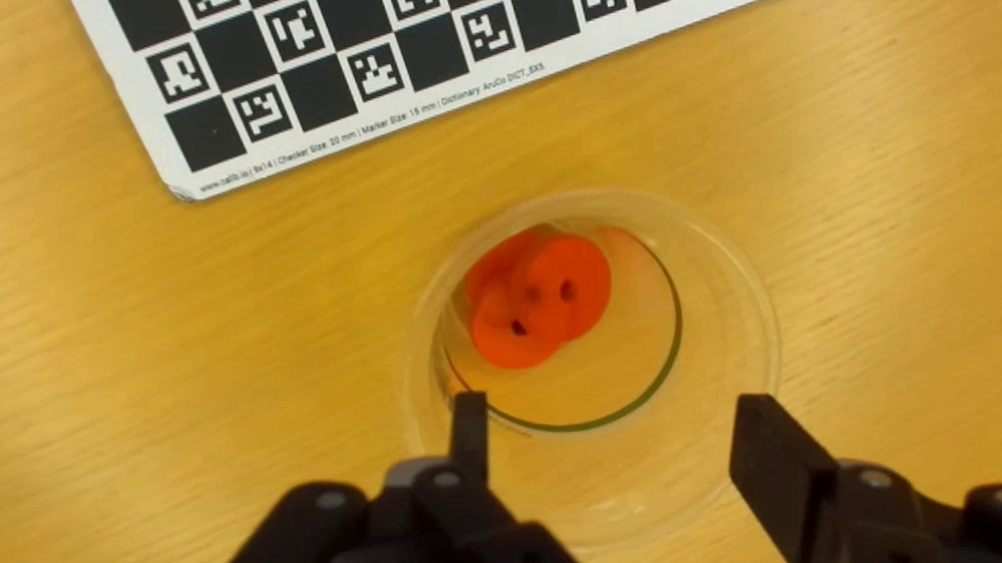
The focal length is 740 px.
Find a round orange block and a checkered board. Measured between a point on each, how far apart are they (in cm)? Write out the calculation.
Round orange block: at (560, 284), depth ≈ 26.2 cm
Checkered board: at (274, 66), depth ≈ 24.0 cm
Offset in the image plane ≈ 11.8 cm
Depth offset = 26.2 − 24.0 = 2.2 cm
Distance = √(offset in the image plane² + depth offset²) = √(11.8² + 2.2²) = 12.0 cm
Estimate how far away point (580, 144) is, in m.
0.268
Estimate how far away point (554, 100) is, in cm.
26.2
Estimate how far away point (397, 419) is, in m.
0.292
